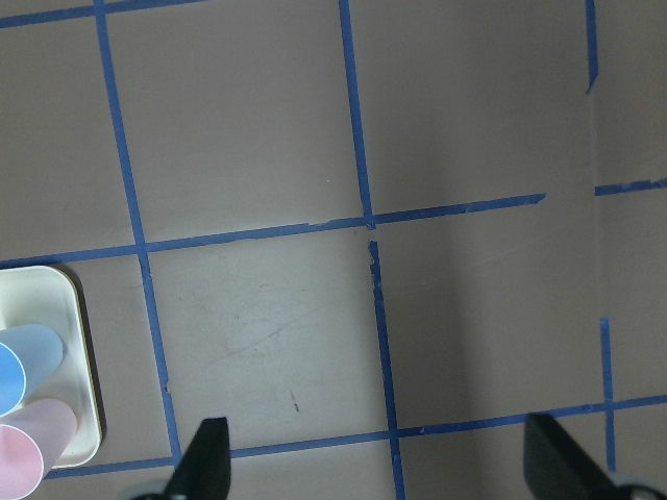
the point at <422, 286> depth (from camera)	0.51 metres.
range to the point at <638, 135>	0.49 metres.
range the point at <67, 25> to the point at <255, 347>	0.37 metres.
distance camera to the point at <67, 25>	0.47 metres.
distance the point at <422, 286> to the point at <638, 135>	0.27 metres.
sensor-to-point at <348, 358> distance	0.52 metres.
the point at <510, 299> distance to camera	0.52 metres.
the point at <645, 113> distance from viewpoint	0.49 metres.
